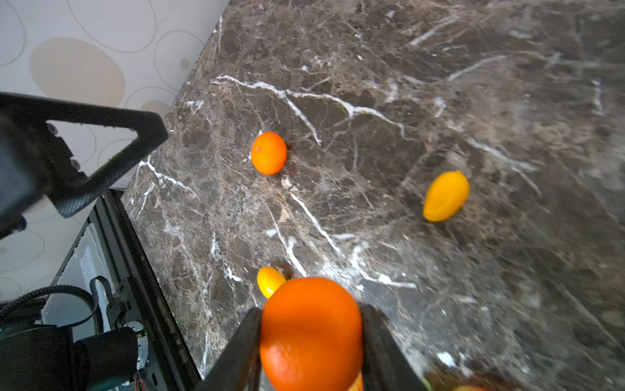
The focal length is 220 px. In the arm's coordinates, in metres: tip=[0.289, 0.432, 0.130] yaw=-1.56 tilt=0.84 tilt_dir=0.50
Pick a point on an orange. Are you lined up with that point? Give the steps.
Orange: pixel (311, 322)
Going straight down, the gripper lands at: (310, 319)
Offset right in the image: about 0.009 m
Offset up in the image: about 0.004 m
Image right, in the arm's axes = (cos(yaw), sin(yaw)) = (cos(-1.56), sin(-1.56)) = (0.011, -1.000)
Image up, in the arm's axes = (-sin(yaw), cos(yaw)) = (1.000, 0.011)
Move = offset right * image right + offset up * image up = 0.009 * (0.011, -1.000) + 0.004 * (1.000, 0.011) = (0.004, -0.009) m
Target = tip + move = (0.289, 0.432) + (0.004, -0.009) = (0.293, 0.423) m
Length of the move = sqrt(0.004^2 + (-0.009)^2) = 0.010 m
Lined up (within 0.02 m)? 0.010 < 0.02, so yes
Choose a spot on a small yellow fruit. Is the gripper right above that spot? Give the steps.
Small yellow fruit: pixel (448, 192)
Going straight down, the gripper lands at: (310, 319)
Offset right in the image: about 0.067 m
Offset up in the image: about 0.065 m
Image right, in the arm's axes = (cos(yaw), sin(yaw)) = (cos(-1.56), sin(-1.56)) = (0.011, -1.000)
Image up, in the arm's axes = (-sin(yaw), cos(yaw)) = (1.000, 0.011)
Move = offset right * image right + offset up * image up = 0.067 * (0.011, -1.000) + 0.065 * (1.000, 0.011) = (0.066, -0.066) m
Target = tip + move = (0.289, 0.432) + (0.066, -0.066) = (0.355, 0.366) m
Length of the move = sqrt(0.066^2 + (-0.066)^2) = 0.093 m
Lined up (within 0.02 m)? 0.093 >= 0.02, so no
